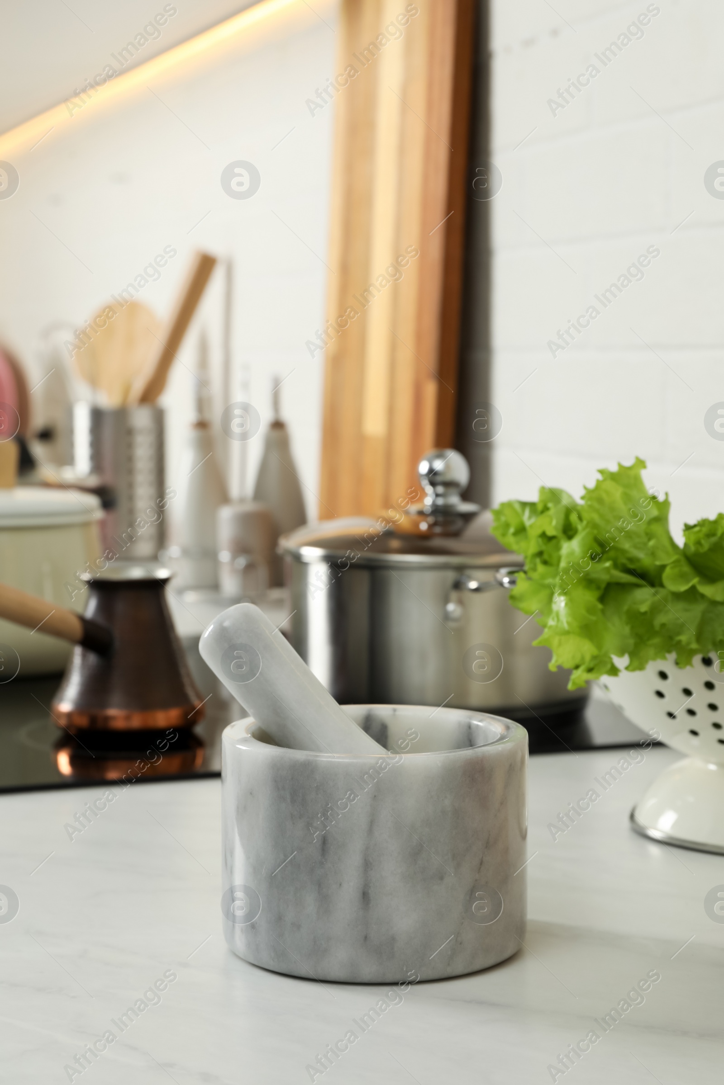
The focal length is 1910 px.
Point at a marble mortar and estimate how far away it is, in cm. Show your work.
Pixel: (378, 849)
Endpoints: (224, 877), (526, 818)
Size in the image = √((526 - 224)² + (877 - 818)²) = 308 px
Physical size ≈ 13.5 cm
Depth = focal length · physical size / size in the image = 1910 · 13.5 / 308 = 83.7 cm
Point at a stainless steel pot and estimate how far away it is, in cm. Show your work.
Pixel: (419, 608)
Endpoints: (284, 536), (584, 701)
Size in the image = √((584 - 284)² + (701 - 536)²) = 342 px
Physical size ≈ 21.3 cm
Depth = focal length · physical size / size in the image = 1910 · 21.3 / 342 = 119.0 cm
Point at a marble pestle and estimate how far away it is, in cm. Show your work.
Pixel: (279, 686)
Endpoints: (214, 621), (372, 755)
Size in the image = √((372 - 214)² + (755 - 621)²) = 207 px
Physical size ≈ 9.5 cm
Depth = focal length · physical size / size in the image = 1910 · 9.5 / 207 = 87.7 cm
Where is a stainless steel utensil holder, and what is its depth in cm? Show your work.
Pixel: (125, 473)
Endpoints: (110, 407), (145, 560)
Size in the image = √((145 - 110)² + (560 - 407)²) = 157 px
Physical size ≈ 16.2 cm
Depth = focal length · physical size / size in the image = 1910 · 16.2 / 157 = 197.1 cm
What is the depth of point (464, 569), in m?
1.168
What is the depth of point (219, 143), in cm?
206.4
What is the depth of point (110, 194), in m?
2.280
